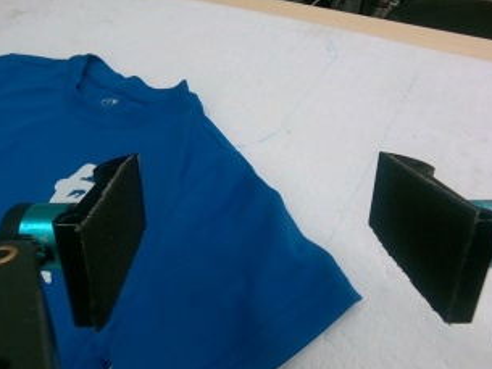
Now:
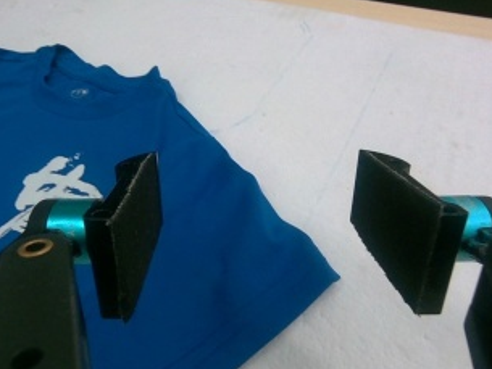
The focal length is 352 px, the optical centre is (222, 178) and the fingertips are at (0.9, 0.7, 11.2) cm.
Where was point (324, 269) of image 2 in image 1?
[345, 289]
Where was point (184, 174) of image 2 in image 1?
[210, 188]
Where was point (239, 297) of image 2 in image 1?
[262, 312]
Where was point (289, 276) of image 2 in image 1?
[312, 294]
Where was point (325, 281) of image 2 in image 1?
[346, 301]
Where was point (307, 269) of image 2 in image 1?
[329, 289]
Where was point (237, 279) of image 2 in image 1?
[261, 294]
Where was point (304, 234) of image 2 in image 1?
[326, 253]
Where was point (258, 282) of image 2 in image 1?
[281, 299]
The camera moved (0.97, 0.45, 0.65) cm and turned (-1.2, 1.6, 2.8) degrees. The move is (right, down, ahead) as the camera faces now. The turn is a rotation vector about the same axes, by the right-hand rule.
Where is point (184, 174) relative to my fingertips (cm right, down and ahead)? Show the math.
In image 1: (210, 188)
Lens distortion: small
With the camera's turn undone = (210, 188) rotated by (1.2, -1.6, -2.8) degrees = (200, 181)
Parallax in x = 200 - 184 = 16 px
Pixels from centre = 200 - 222 = -22 px
Depth = (focal length * move right - pixels from centre * move ahead) / parallax = (352 * 0.97 - (-22) * 0.65) / 16 = (341.44 - (-14.3)) / 16 = 355.74 / 16 = 22.2 cm
Right of the camera = (x - centre x) * depth / focal length = (184 - 222) * 22.2 / 352 = -2.4 cm
Down from the camera = (y - centre y) * depth / focal length = (174 - 178) * 22.2 / 352 = -0.3 cm
Offset = (right, down, depth) - fingertips = (-2.4, -0.3, 22.2) - (0.9, 0.7, 11.2) = (-3.3, -1.0, 11.0) cm
If I closed now, would that point be between the fingertips? no
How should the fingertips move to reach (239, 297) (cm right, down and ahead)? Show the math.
In image 1: (262, 312)
Lens distortion: small
With the camera's turn undone = (262, 312) rotated by (1.2, -1.6, -2.8) degrees = (258, 301)
Parallax in x = 258 - 239 = 19 px
Pixels from centre = 258 - 222 = 36 px
Depth = (focal length * move right - pixels from centre * move ahead) / parallax = (352 * 0.97 - 36 * 0.65) / 19 = (341.44 - 23.4) / 19 = 318.04 / 19 = 16.7 cm
Right of the camera = (x - centre x) * depth / focal length = (239 - 222) * 16.7 / 352 = 0.8 cm
Down from the camera = (y - centre y) * depth / focal length = (297 - 178) * 16.7 / 352 = 5.6 cm
Offset = (right, down, depth) - fingertips = (0.8, 5.6, 16.7) - (0.9, 0.7, 11.2) = (-0.1, 4.9, 5.5) cm
If I closed now, would that point be between the fingertips? no
